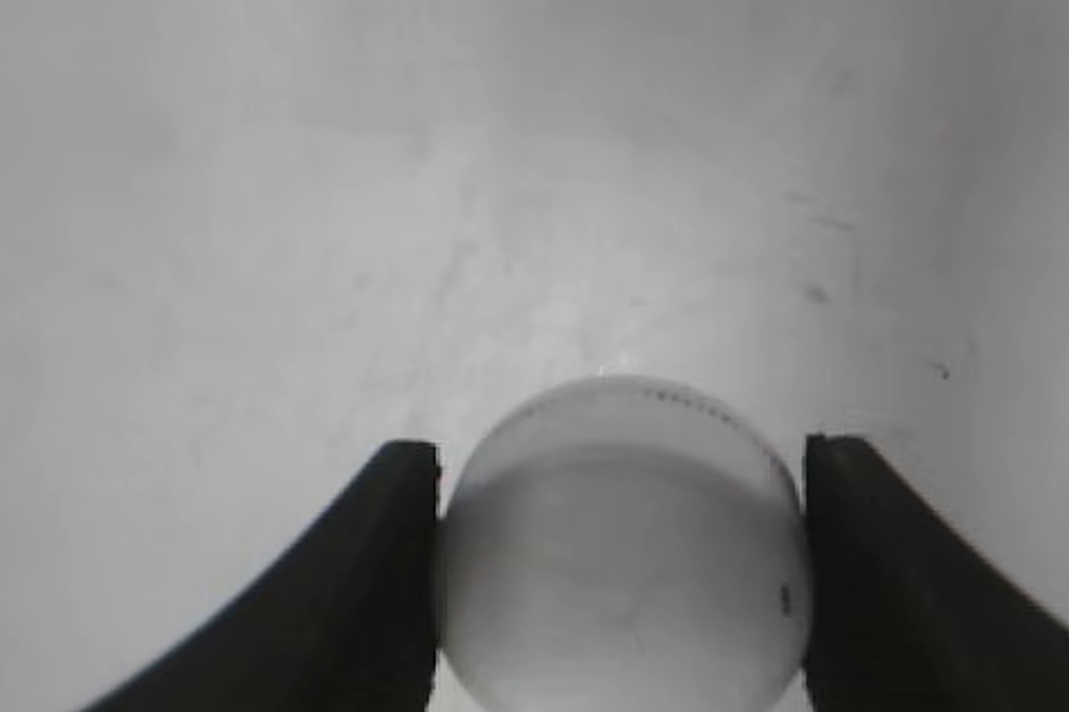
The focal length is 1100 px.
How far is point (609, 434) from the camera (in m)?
0.108
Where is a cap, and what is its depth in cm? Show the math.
Location: (620, 564)
Opposite edges: (439, 569), (807, 569)
Apparent span = 807 - 439 = 368 px
Physical span: about 3.7 cm
Depth = focal length * physical span / apparent span = 1100 * 3.7 / 368 = 11.1 cm
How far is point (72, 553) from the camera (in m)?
0.234
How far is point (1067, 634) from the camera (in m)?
0.082
